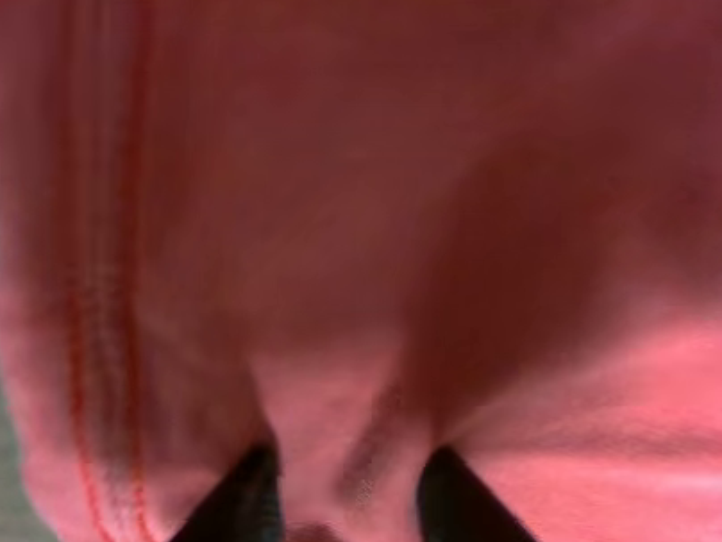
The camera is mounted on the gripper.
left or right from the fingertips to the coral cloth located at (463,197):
right
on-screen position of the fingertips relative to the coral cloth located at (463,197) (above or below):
below
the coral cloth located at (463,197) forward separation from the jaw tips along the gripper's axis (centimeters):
1
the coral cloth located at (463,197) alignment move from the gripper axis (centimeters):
2 right / 4 up
